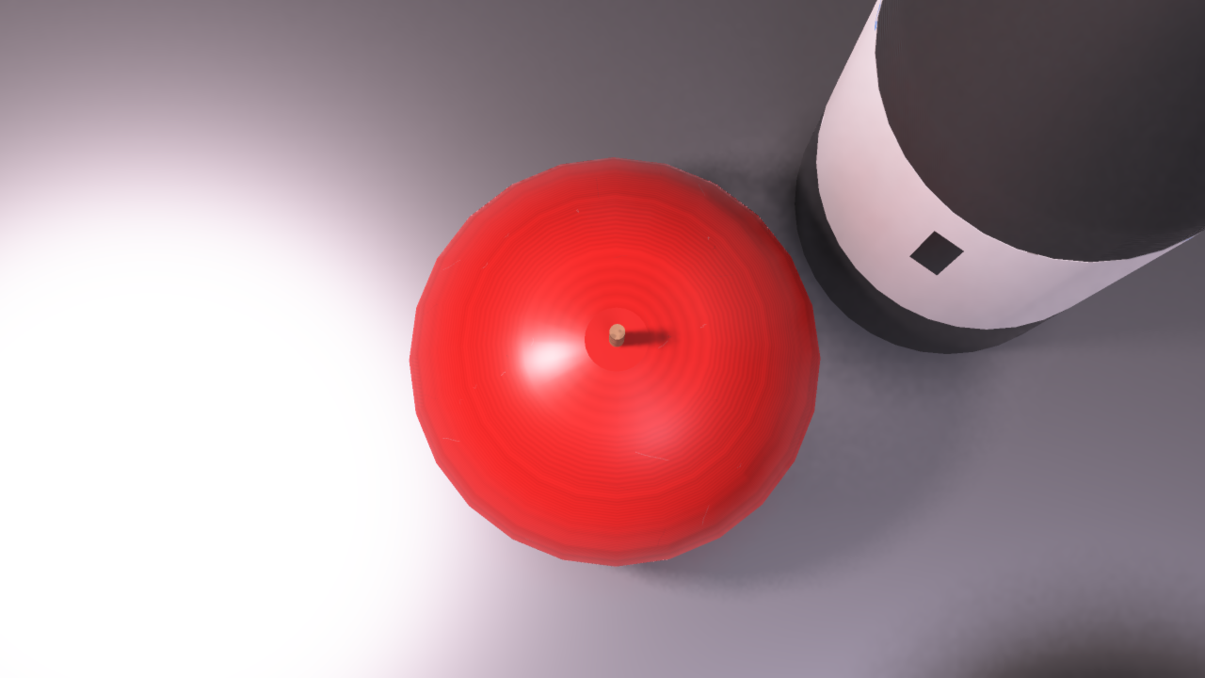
Is point (54, 254) nearer to the point the photo was taken from than point (446, 455)?
No
Point (707, 396) from point (985, 8), distance, in cm? Roughly is fine. Number only.
10
Is point (707, 396) nearer than 20 centimeters to the camera or not?
No
Tell me if point (640, 500) is beyond 60 centimeters from the camera.
No
